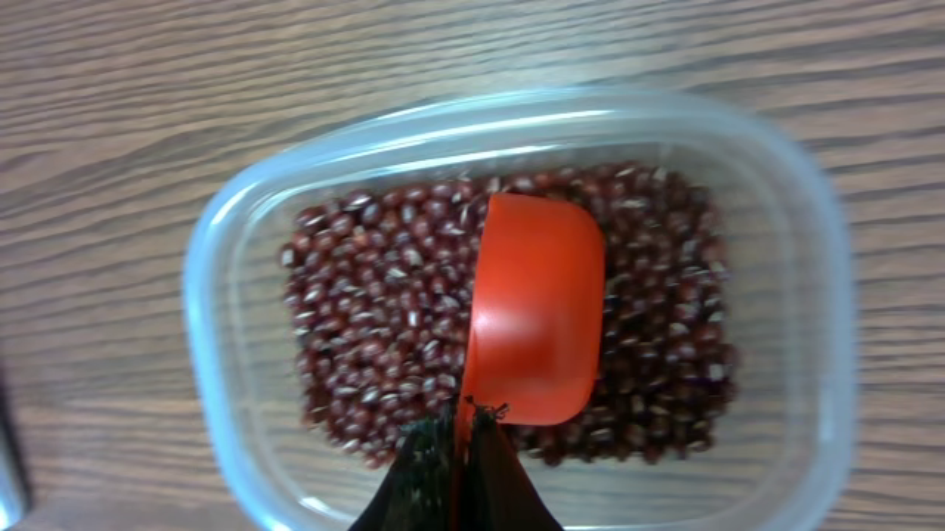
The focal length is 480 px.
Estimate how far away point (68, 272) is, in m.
0.221
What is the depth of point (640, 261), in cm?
13.9
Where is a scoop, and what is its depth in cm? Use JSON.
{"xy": [533, 347], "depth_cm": 11.2}
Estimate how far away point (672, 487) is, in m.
0.185
